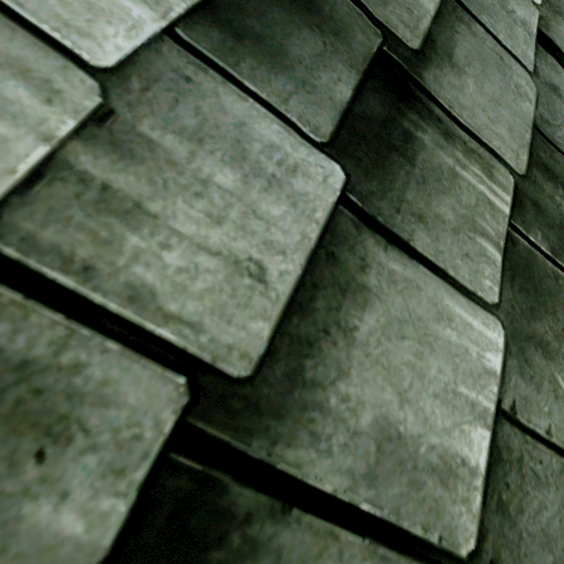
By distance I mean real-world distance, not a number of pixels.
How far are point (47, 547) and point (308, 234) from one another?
30.3 inches

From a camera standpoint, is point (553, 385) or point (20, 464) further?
point (553, 385)

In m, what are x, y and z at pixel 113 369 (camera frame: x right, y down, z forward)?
(-0.31, 0.16, 0.81)

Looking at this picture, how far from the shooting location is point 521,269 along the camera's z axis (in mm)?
1455

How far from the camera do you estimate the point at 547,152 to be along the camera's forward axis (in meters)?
1.76

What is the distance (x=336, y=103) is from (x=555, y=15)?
2.23 metres

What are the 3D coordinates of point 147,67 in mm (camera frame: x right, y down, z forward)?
(-330, -536, 982)

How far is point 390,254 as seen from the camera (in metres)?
1.18

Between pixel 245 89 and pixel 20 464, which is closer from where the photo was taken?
pixel 20 464

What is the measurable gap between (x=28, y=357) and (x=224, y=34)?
94 centimetres

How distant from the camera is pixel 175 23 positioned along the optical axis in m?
1.04

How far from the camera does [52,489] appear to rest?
75 centimetres

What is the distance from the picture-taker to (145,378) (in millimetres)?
834

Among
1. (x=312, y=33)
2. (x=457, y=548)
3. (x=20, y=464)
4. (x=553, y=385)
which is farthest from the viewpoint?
(x=553, y=385)

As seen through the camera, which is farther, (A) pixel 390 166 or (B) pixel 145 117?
(A) pixel 390 166

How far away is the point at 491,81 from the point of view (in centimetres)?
168

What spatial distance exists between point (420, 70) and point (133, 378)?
4.76ft

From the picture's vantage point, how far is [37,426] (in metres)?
0.75

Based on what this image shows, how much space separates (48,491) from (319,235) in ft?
2.45

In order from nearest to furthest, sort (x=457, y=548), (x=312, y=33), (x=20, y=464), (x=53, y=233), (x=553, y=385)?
(x=20, y=464) → (x=53, y=233) → (x=457, y=548) → (x=312, y=33) → (x=553, y=385)

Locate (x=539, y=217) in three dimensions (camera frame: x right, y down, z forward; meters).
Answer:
(1.10, -0.27, 1.59)

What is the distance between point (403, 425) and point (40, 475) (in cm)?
78

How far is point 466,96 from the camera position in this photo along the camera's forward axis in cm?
157
